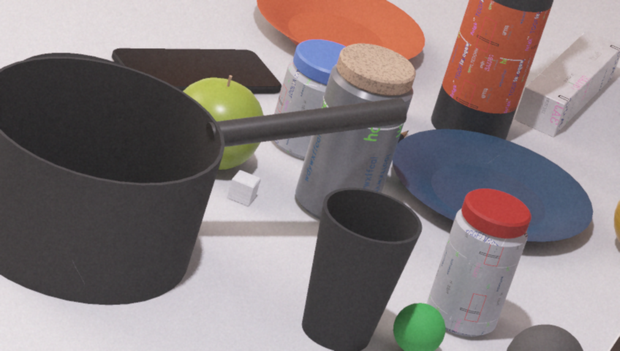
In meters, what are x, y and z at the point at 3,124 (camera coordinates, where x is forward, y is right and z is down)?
(2.069, -0.255, -0.042)

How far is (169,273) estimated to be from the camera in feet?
6.59

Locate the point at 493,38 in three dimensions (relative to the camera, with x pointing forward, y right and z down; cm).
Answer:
(233.6, 17.2, -12.8)

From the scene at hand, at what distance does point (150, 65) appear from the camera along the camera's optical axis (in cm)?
234.4

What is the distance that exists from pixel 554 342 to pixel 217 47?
0.59m

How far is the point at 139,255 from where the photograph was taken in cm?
196.7

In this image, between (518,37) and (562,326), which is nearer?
(562,326)

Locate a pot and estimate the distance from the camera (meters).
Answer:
(124, 142), 2.118 meters

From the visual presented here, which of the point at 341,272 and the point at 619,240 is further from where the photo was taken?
the point at 619,240

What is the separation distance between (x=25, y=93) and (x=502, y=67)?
0.50 m

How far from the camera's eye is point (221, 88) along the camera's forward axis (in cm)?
218.9

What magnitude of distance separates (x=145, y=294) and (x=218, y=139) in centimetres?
14.2

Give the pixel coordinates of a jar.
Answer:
(356,147)

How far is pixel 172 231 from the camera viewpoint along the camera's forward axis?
1976mm

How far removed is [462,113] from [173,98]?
392 millimetres

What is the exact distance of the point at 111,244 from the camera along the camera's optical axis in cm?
195.0

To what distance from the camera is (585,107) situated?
253.5 centimetres

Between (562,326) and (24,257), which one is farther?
(562,326)

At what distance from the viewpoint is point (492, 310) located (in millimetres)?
2072
